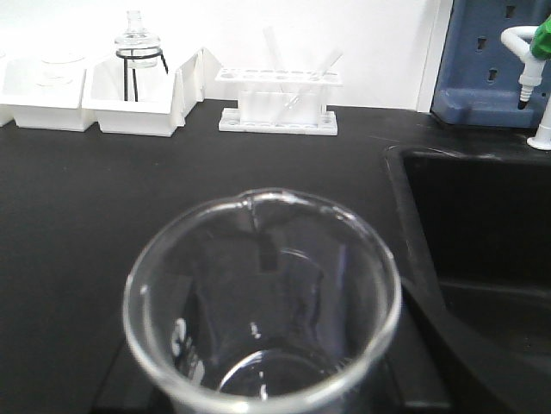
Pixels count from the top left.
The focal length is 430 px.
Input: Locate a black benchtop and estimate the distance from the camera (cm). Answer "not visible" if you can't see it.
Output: (x=87, y=216), 54.8 cm
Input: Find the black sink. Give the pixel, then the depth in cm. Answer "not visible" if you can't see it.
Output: (x=482, y=224), 75.5 cm
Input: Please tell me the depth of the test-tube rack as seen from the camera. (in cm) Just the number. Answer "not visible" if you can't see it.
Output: 77.1
